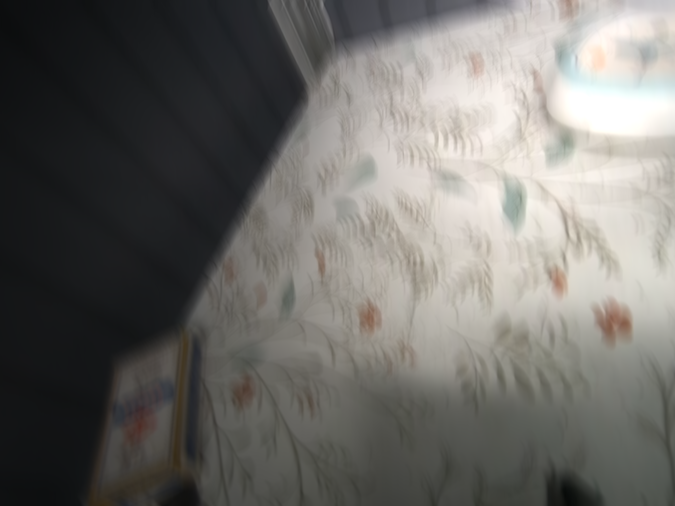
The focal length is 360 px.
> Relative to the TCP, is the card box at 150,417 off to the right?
no
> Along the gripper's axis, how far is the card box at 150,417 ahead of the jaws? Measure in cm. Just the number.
10.4
